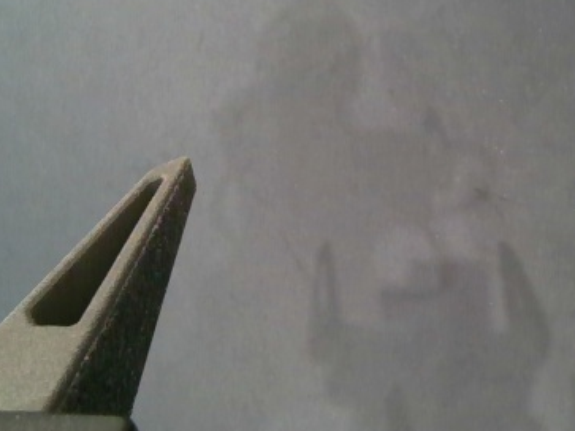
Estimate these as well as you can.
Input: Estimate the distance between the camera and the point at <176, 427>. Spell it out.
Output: Three hundred eighteen millimetres
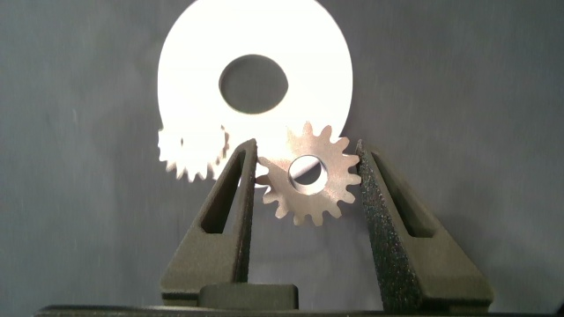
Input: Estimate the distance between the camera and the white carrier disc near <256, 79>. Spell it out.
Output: Two hundred four millimetres
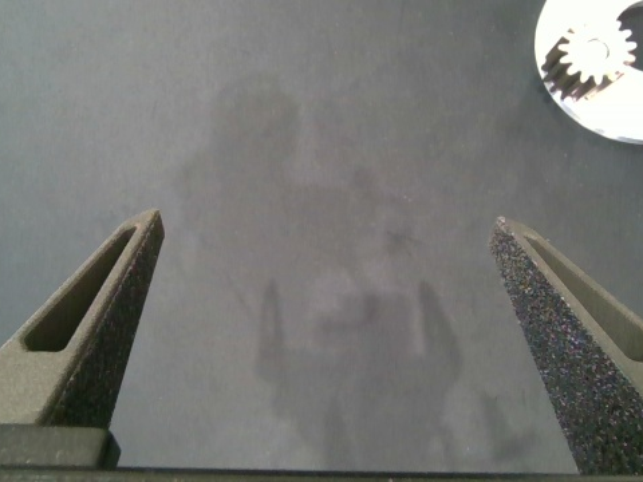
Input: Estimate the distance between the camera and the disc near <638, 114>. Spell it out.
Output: Two hundred eighty-six millimetres
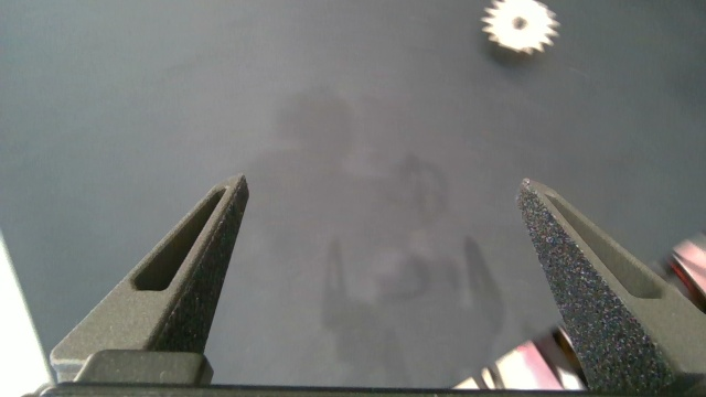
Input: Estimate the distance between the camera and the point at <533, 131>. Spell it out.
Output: Two hundred sixty-eight millimetres
